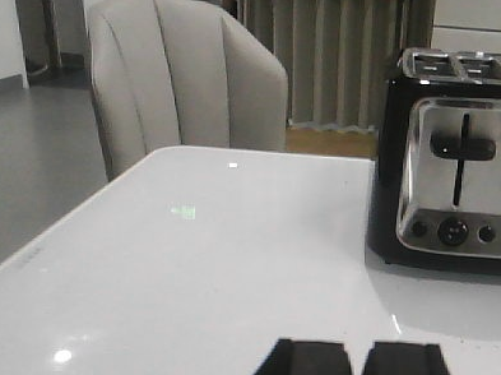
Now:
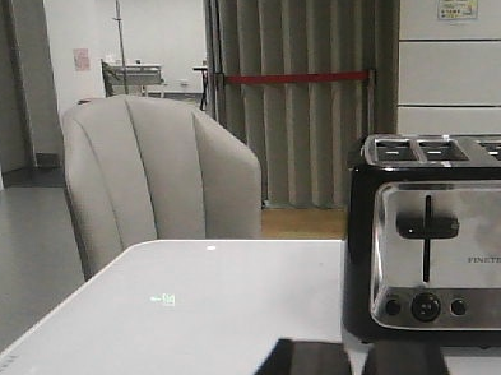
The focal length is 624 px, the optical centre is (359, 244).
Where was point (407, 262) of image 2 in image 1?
[437, 184]
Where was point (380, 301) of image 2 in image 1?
[407, 222]
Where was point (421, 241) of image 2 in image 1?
[454, 162]
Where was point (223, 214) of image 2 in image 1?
[248, 126]
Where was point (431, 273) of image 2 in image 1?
[462, 197]
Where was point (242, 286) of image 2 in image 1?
[266, 198]
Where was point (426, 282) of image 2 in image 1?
[456, 206]
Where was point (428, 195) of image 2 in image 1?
[467, 114]
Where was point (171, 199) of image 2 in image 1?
[196, 107]
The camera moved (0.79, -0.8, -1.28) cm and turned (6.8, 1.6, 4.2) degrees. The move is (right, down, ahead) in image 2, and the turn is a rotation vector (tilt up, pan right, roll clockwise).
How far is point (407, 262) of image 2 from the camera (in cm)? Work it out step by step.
Same point in image 1: (437, 184)
Lens distortion: small
With the camera's turn undone = (437, 184) rotated by (-6.8, -1.6, -4.2) degrees = (417, 253)
Disparity in x = 417 - 407 = 10 px
Pixels from centre = 417 - 359 = 58 px
Depth = (focal length * move right - pixels from centre * move ahead) / disparity = (624 * 0.79 - 58 * (-1.28)) / 10 = (492.96 - (-74.24)) / 10 = 567.2 / 10 = 56.7 cm
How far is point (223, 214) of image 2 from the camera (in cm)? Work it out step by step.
Same point in image 1: (248, 126)
Lens distortion: small
With the camera's turn undone = (248, 126) rotated by (-6.8, -1.6, -4.2) degrees = (226, 210)
Disparity in y = 210 - 214 = -4 px, too small to triangulate
Estimated depth ~ 165.0 cm
